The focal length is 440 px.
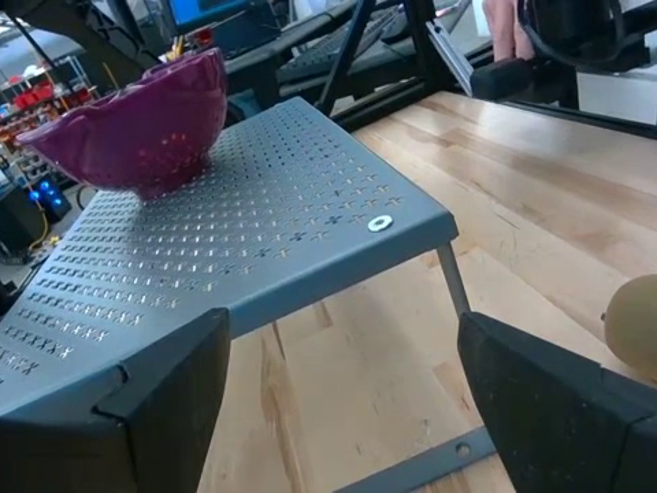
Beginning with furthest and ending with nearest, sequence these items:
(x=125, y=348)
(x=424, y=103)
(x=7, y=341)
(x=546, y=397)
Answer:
(x=424, y=103) > (x=7, y=341) > (x=125, y=348) > (x=546, y=397)

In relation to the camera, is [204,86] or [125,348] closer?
[125,348]

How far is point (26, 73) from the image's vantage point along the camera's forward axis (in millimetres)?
3156

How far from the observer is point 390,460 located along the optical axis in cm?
24.4

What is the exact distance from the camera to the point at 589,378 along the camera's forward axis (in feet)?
0.237

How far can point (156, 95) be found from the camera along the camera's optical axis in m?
0.259

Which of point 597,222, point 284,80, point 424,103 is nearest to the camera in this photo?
point 597,222

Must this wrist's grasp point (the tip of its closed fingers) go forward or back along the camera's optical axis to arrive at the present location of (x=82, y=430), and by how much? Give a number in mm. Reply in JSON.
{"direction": "back", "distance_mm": 63}

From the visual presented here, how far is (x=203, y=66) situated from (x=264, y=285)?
0.182 metres

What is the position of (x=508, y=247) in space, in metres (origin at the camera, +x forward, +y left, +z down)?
(0.356, -0.141, 0.001)

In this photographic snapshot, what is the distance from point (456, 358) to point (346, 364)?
0.244 feet

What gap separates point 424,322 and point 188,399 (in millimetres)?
264

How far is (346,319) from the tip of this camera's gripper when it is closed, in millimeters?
245

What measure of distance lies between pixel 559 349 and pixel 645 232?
296 mm

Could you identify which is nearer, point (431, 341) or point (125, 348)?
point (125, 348)

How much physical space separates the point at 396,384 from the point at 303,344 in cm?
8.7

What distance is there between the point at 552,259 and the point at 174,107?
0.282 meters

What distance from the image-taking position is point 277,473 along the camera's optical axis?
0.260 m

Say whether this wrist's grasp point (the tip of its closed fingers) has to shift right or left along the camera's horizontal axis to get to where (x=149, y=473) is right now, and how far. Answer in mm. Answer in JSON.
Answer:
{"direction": "left", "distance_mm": 30}

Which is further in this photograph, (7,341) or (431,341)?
(431,341)

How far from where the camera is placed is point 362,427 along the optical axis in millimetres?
268

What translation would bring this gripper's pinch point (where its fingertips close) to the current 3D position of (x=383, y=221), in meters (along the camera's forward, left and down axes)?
(0.055, -0.016, -0.029)

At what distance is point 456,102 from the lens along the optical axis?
25.36 inches

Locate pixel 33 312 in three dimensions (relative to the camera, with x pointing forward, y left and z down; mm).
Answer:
(211, 147, 33)

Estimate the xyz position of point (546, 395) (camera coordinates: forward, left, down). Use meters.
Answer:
(0.076, -0.037, 0.025)

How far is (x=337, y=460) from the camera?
255mm

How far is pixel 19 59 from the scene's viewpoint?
10.431 feet
